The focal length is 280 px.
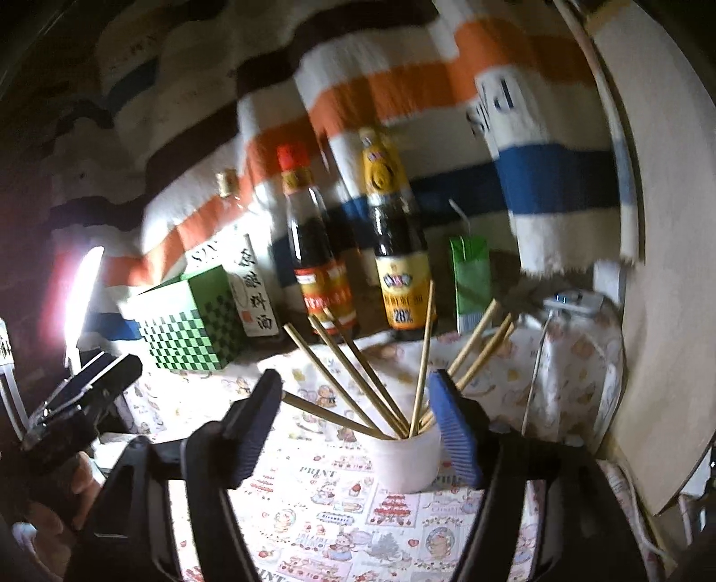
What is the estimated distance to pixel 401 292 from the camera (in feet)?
0.962

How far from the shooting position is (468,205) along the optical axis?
0.299 meters

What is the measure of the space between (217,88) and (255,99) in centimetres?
12.1

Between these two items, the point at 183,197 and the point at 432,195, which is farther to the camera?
the point at 183,197

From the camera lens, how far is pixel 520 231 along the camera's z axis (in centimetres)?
21.6

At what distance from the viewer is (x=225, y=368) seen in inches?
14.38

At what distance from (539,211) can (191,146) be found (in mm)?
469

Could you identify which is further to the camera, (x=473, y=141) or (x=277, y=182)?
(x=277, y=182)

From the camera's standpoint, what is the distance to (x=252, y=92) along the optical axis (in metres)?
0.275

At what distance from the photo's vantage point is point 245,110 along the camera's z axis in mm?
286

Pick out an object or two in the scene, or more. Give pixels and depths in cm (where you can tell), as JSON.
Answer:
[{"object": "cable", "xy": [538, 361]}, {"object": "white cup", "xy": [407, 461], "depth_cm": 23.4}, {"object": "green carton", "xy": [470, 282], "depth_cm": 27.8}]

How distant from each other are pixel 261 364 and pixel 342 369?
114 mm

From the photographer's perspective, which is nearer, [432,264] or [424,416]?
[424,416]

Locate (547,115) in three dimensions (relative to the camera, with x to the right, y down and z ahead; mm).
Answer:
(168, -164, 154)

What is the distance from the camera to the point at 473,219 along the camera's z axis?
0.305 meters

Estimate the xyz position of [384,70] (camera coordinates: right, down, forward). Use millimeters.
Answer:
(34, -271, 235)

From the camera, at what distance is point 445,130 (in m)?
0.266

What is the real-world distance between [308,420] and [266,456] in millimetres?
94
